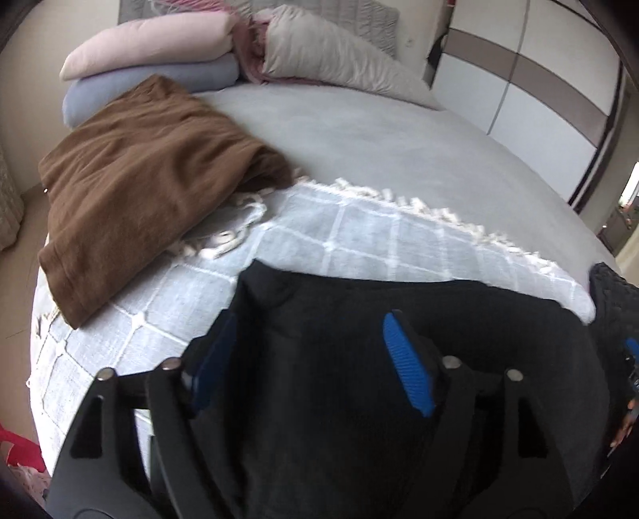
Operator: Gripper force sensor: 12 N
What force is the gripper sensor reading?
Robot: 12 N
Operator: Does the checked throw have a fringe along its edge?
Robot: Yes, it has a pale fringe along its edge.
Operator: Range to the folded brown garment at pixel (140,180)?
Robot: roughly 197 mm
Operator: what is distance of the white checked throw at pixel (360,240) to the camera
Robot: roughly 254 mm
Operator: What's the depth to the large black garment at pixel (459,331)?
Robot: roughly 173 mm
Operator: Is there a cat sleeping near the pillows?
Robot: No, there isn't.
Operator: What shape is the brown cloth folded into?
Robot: It is folded into a roughly rectangular shape.
